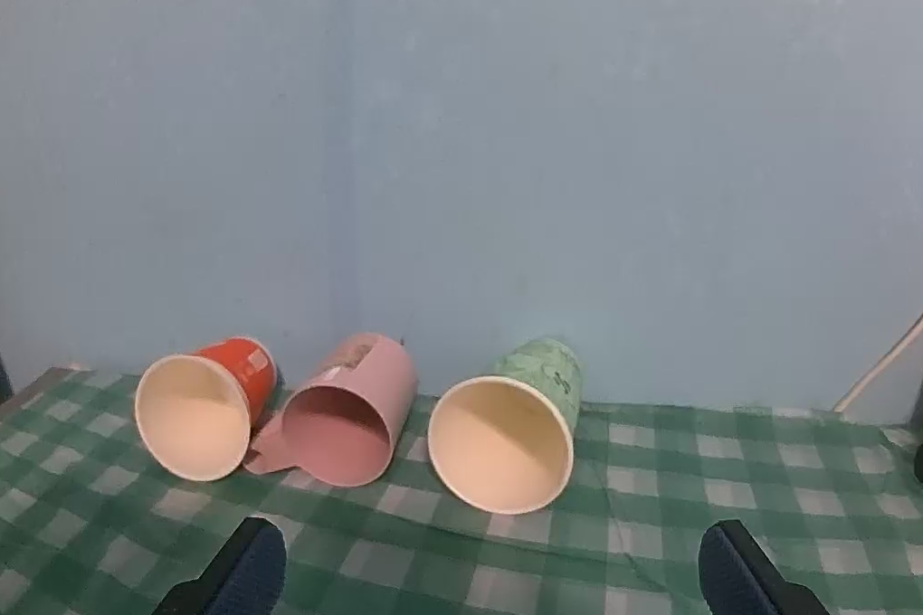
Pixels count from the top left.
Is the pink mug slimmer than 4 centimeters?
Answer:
no
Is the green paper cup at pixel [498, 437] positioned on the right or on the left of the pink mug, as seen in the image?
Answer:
right
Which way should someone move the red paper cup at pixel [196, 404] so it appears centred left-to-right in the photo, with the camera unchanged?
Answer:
right
